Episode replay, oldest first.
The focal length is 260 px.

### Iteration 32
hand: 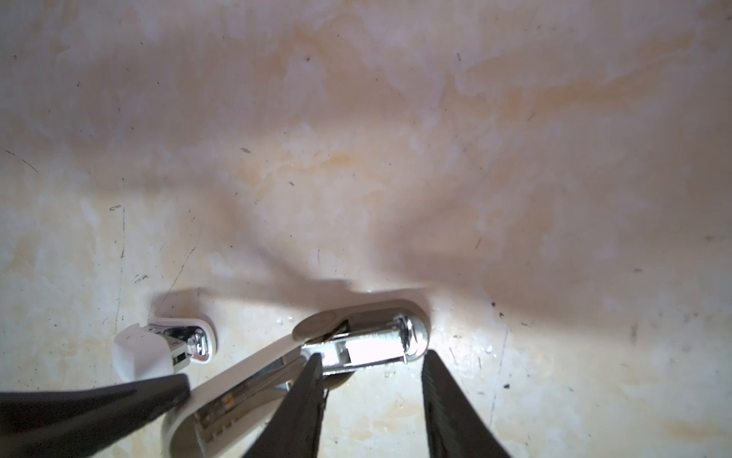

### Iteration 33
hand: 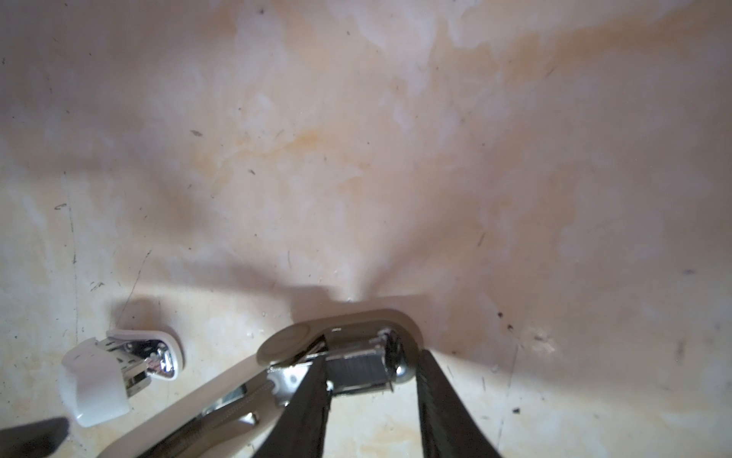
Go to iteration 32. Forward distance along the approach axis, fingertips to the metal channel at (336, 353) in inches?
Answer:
0.8 in
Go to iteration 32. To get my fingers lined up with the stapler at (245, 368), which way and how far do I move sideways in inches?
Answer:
left: 2.1 in
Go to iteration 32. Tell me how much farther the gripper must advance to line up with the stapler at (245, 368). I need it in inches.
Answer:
0.5 in
